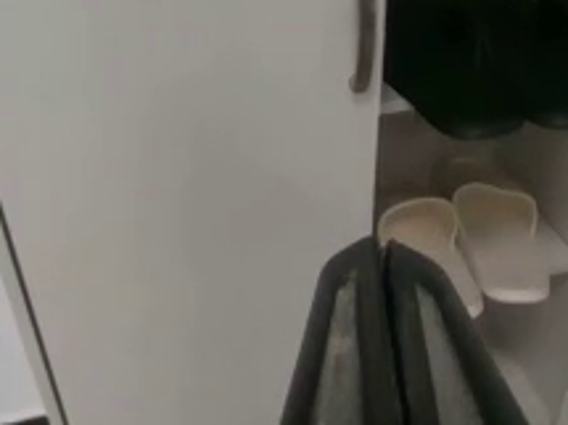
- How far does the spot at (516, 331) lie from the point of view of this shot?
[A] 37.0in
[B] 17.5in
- [A]
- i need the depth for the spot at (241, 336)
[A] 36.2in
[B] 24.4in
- [B]
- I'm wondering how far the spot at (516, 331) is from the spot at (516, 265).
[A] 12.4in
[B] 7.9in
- [B]
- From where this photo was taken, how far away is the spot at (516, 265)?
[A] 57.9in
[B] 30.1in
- [B]
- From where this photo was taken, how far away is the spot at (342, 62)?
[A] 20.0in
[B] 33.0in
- [A]
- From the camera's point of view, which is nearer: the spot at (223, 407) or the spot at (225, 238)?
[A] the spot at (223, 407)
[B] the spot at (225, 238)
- [B]
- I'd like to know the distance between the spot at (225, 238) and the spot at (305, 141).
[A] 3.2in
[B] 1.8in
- [A]
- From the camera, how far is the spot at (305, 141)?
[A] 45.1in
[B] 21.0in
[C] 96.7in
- [B]
